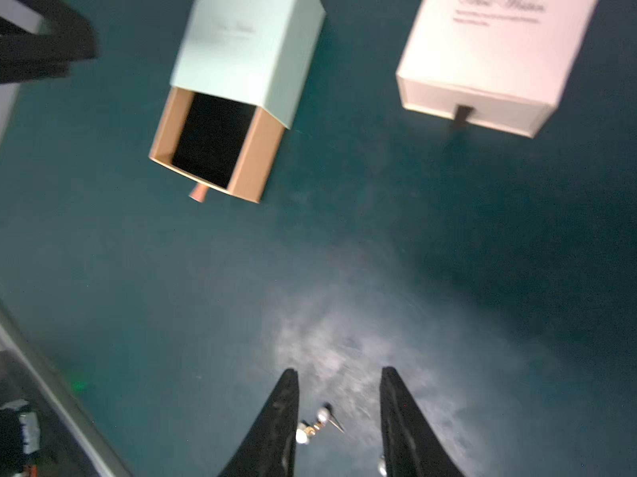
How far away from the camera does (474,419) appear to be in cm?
15.7

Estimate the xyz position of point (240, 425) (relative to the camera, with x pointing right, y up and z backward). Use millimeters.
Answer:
(-61, -138, -215)

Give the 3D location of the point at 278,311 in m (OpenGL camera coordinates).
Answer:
(-0.031, -0.053, -0.211)

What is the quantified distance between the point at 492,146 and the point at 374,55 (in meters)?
0.106

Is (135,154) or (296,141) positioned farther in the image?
(135,154)

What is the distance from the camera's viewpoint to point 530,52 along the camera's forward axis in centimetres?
12.6

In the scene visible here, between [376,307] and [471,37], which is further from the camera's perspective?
[376,307]

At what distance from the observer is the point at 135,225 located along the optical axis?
0.279 m

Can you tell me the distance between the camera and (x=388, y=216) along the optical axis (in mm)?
185

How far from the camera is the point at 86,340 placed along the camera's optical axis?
0.960 ft

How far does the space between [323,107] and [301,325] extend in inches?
6.22

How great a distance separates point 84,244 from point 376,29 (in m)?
0.359

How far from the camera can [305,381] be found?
198mm

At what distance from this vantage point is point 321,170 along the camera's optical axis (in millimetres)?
207

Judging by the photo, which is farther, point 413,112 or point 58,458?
point 58,458

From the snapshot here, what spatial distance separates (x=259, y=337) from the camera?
0.704ft

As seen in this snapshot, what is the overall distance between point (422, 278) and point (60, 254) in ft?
1.313

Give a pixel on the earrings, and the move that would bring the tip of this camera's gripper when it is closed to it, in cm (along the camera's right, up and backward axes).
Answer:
(322, 420), offset (-0.5, -6.9, -9.4)
